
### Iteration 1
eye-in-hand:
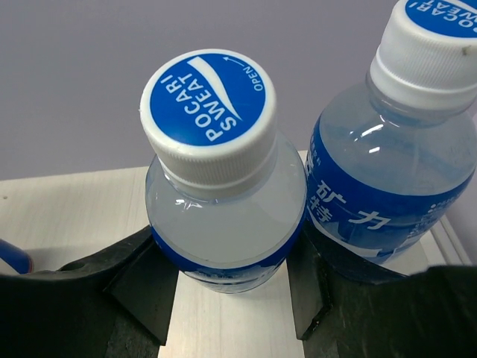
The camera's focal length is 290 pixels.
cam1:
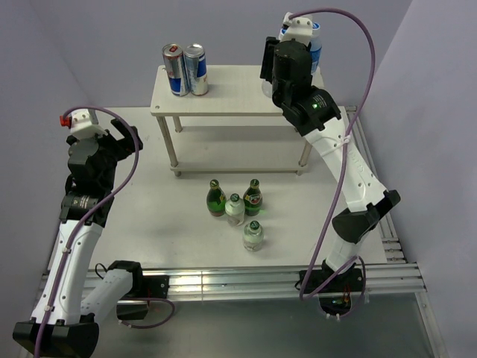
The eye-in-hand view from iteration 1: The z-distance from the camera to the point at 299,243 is 4 inches.
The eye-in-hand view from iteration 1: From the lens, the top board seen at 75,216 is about 11 inches away.

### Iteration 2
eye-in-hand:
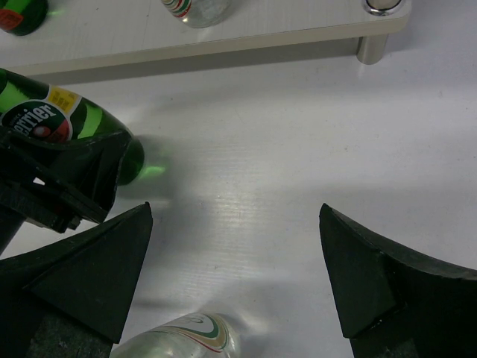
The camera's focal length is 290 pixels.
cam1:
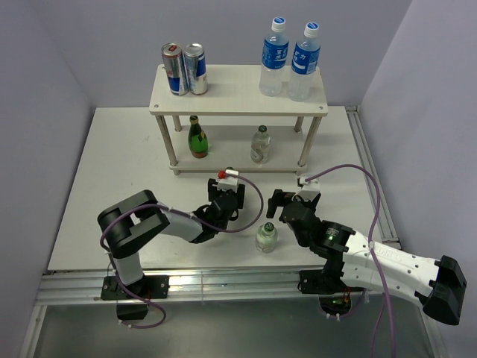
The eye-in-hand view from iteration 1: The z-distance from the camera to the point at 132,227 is 11 inches.

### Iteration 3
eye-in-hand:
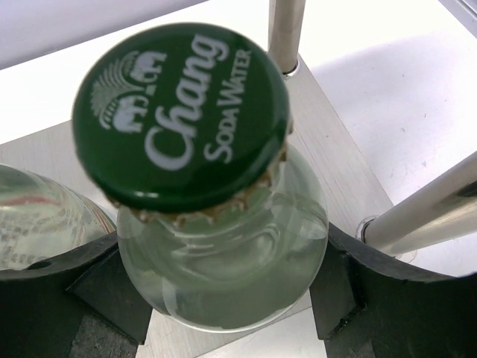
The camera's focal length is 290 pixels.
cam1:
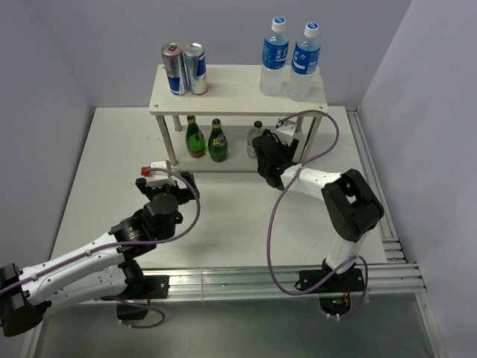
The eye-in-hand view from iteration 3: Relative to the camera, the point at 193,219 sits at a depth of 3 inches.
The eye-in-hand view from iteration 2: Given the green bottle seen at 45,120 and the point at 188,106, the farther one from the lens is the point at 188,106.
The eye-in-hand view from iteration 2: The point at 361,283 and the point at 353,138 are 8 inches apart.
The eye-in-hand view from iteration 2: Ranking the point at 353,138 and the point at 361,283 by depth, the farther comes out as the point at 353,138.
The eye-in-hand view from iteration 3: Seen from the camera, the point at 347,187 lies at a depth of 8 inches.
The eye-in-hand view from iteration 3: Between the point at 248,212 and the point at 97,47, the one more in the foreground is the point at 248,212.
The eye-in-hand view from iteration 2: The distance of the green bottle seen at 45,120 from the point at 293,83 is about 9 inches.
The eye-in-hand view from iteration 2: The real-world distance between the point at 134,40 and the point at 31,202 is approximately 7 inches.
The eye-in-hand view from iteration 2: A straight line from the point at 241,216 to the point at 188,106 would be 5 inches long.
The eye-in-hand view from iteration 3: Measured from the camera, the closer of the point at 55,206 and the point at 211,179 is the point at 211,179.
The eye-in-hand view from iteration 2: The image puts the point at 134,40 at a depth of 11 inches.
